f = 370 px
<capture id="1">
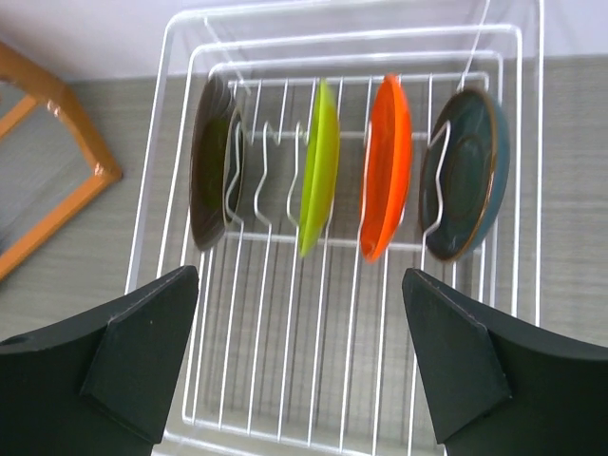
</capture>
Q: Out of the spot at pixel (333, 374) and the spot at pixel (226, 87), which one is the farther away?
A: The spot at pixel (333, 374)
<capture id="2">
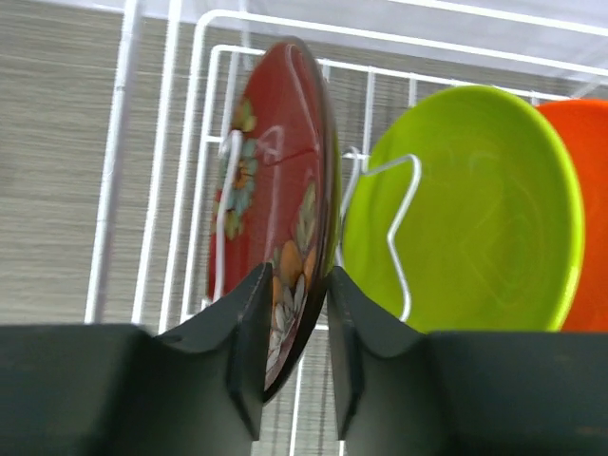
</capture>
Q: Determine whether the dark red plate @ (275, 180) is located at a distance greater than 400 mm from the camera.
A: Nope
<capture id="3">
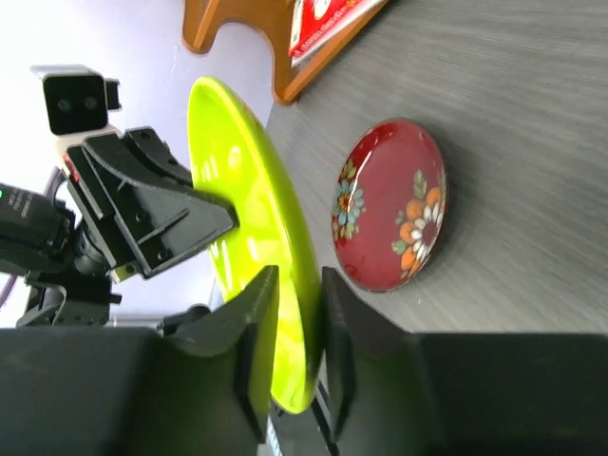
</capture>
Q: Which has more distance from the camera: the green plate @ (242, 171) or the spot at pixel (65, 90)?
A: The spot at pixel (65, 90)
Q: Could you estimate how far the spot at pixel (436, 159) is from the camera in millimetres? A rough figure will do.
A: 288 mm
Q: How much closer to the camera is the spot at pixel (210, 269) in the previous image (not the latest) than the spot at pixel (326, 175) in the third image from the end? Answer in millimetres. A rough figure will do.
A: 48 mm
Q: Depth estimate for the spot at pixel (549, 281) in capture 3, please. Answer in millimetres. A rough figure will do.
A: 222 mm
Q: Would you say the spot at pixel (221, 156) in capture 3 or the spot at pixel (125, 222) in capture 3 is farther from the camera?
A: The spot at pixel (125, 222) in capture 3
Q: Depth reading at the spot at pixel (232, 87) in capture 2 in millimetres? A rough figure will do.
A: 258 mm
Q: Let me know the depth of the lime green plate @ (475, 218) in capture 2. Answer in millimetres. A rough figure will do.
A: 166 mm
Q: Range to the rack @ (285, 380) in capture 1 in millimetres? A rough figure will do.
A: 373 mm
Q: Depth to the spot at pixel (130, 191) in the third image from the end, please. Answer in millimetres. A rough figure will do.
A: 456 mm
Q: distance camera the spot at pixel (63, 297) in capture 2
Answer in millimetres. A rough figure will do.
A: 235 mm
